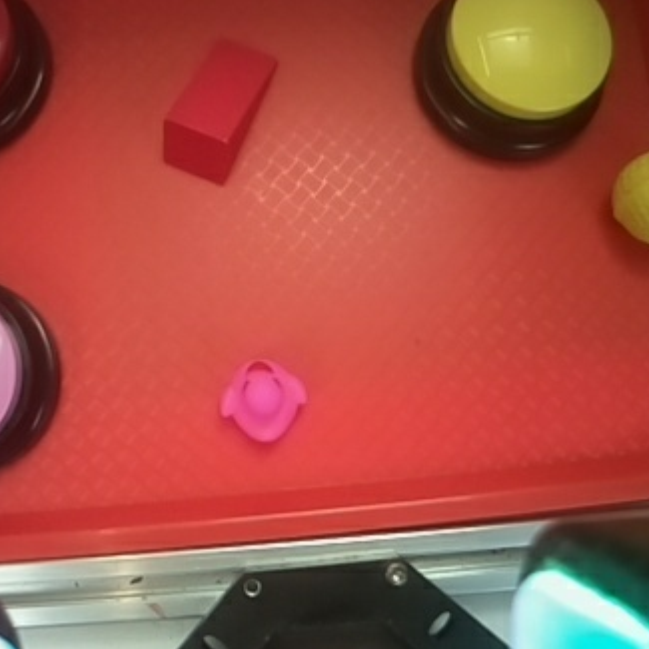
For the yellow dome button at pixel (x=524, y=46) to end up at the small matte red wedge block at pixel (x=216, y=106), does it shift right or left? Left
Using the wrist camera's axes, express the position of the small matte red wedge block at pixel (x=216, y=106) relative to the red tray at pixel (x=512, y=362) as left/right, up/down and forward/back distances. 12.8 cm to the left, then 10.5 cm up, then 1.7 cm back
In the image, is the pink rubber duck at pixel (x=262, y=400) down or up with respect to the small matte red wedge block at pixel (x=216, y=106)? Down
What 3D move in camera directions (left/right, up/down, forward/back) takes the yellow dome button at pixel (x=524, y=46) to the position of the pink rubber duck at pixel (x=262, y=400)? 10.6 cm to the left, then 14.4 cm down, then 0.5 cm forward
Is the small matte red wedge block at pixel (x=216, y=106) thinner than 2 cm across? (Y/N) N
